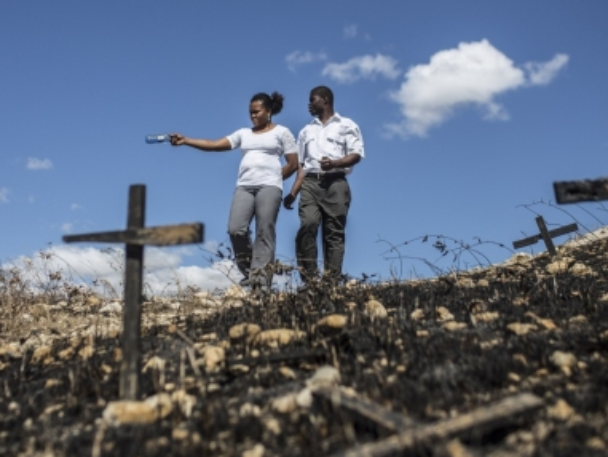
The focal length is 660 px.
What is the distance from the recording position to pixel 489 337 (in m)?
3.95

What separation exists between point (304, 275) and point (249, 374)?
231 cm

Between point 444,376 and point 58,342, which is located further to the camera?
point 58,342

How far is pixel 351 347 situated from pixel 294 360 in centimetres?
35

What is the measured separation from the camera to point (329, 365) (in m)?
3.53

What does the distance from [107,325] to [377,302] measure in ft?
7.12

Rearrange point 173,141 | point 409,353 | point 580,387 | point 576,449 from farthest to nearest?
point 173,141
point 409,353
point 580,387
point 576,449

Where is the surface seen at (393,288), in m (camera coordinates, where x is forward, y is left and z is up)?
(5.94, -0.79, -0.53)

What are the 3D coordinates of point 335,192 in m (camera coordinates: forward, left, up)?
(6.47, -0.31, 0.35)

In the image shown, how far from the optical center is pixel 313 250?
21.5 feet

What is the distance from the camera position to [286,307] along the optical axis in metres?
4.98

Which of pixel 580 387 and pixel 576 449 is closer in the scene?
pixel 576 449

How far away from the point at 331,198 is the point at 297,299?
156 centimetres

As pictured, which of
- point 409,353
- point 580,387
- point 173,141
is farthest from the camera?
point 173,141

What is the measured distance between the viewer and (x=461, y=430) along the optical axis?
7.90 ft

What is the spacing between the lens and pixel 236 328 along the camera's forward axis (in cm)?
409

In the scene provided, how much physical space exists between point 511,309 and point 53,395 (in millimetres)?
3031

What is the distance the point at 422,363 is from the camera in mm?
3442

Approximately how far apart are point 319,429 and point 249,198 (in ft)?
12.5

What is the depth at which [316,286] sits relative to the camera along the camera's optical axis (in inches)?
214

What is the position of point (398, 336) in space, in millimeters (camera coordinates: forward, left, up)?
(3984, -555, -637)

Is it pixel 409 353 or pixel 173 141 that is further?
pixel 173 141

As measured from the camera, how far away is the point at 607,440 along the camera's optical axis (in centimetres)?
245
